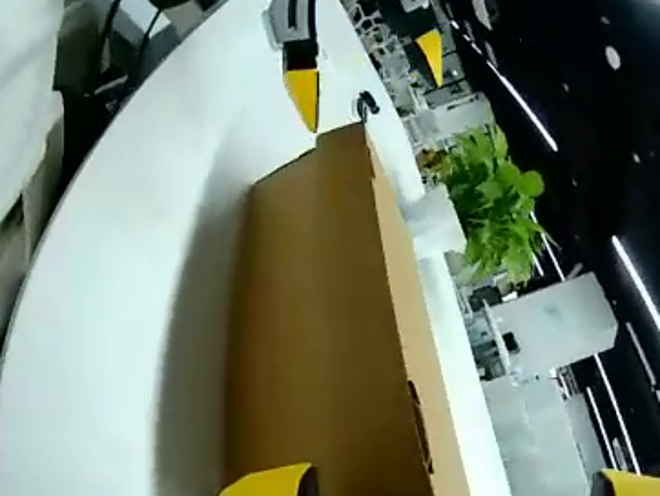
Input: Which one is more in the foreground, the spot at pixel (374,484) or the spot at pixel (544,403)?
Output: It looks like the spot at pixel (374,484) is nearer.
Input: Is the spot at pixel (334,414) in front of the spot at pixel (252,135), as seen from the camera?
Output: yes
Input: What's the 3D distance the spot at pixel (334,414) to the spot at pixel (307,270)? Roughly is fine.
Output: approx 89 mm
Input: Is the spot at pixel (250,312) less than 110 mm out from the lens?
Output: no
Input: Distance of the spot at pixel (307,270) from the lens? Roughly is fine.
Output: Roughly 224 mm from the viewpoint.
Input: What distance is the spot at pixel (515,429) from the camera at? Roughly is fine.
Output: Roughly 1022 mm from the viewpoint.
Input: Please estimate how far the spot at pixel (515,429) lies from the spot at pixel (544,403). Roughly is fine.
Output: 138 mm or so.
